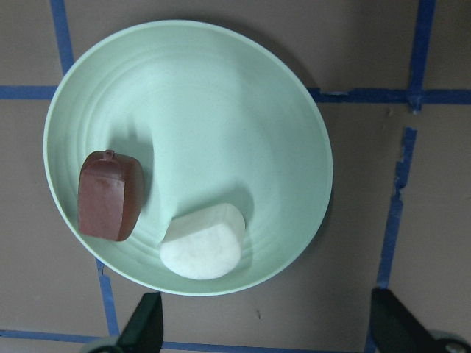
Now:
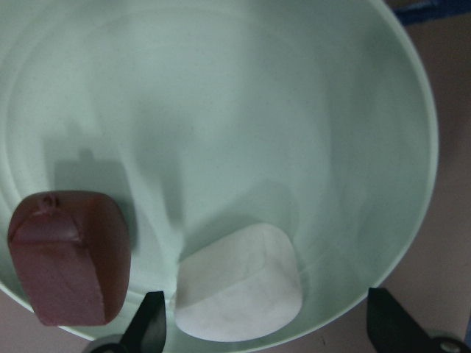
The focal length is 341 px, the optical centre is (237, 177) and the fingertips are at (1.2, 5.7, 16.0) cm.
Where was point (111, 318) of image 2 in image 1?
[121, 239]
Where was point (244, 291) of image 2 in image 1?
[206, 236]
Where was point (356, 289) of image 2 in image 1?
[281, 262]
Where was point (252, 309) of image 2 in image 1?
[208, 250]
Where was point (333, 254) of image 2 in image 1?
[271, 239]
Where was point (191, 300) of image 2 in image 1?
[173, 238]
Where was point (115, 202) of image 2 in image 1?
[142, 170]
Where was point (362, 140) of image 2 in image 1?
[296, 164]
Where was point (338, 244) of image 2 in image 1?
[275, 232]
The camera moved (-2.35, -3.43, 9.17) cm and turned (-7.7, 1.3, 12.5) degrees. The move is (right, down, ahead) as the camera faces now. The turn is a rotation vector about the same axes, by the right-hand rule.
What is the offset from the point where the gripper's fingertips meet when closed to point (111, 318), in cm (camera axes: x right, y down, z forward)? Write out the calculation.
In image 1: (121, 239)
Lens distortion: small
Without the rotation = (121, 239) rotated by (7.7, -1.3, -12.5) degrees = (126, 217)
Shift in y = 217 - 318 = -101 px
Pixels from centre = 217 - 177 = 40 px
Depth = (focal length · move down - pixels from centre · move ahead) / shift = (341 · (-3.43) - 40 · 9.17) / (-101) = (-1169.63 - 366.8) / (-101) = -1536.43 / (-101) = 15.2 cm
Right of the camera = (x - centre x) · depth / focal length = (111 - 237) · 15.2 / 341 = -5.6 cm
Down from the camera = (y - centre y) · depth / focal length = (318 - 177) · 15.2 / 341 = 6.3 cm
Offset = (right, down, depth) - fingertips = (-5.6, 6.3, 15.2) - (1.2, 5.7, 16.0) = (-6.8, 0.6, -0.8) cm
Is that point where the fingertips would close? no
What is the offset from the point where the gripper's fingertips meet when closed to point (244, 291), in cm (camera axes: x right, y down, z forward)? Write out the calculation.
In image 1: (206, 236)
Lens distortion: small
Without the rotation = (206, 236) rotated by (7.7, -1.3, -12.5) degrees = (207, 196)
Shift in y = 196 - 291 = -95 px
Pixels from centre = 196 - 177 = 19 px
Depth = (focal length · move down - pixels from centre · move ahead) / shift = (341 · (-3.43) - 19 · 9.17) / (-95) = (-1169.63 - 174.23) / (-95) = -1343.86 / (-95) = 14.1 cm
Right of the camera = (x - centre x) · depth / focal length = (244 - 237) · 14.1 / 341 = 0.3 cm
Down from the camera = (y - centre y) · depth / focal length = (291 - 177) · 14.1 / 341 = 4.7 cm
Offset = (right, down, depth) - fingertips = (0.3, 4.7, 14.1) - (1.2, 5.7, 16.0) = (-0.9, -1.0, -1.9) cm
Is that point where the fingertips would close? maybe
